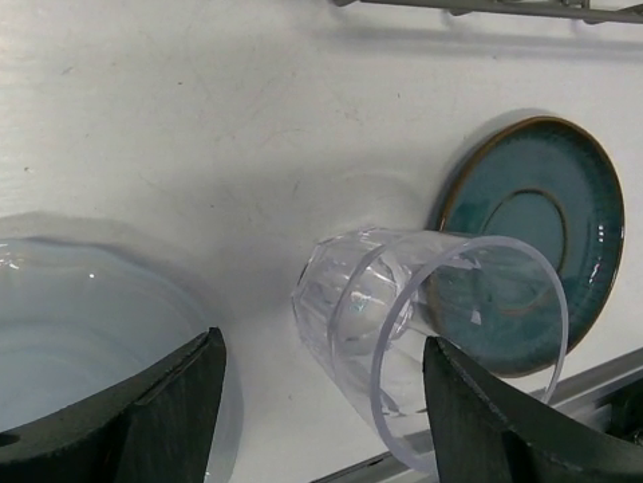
<question>Does the TCP fall short of the dark teal plate at [540, 184] after 4 inches along its heading?</question>
<answer>yes</answer>
<question>Horizontally speaking, is the dark teal plate at [540, 184] right of the tool tip?</question>
<answer>yes</answer>
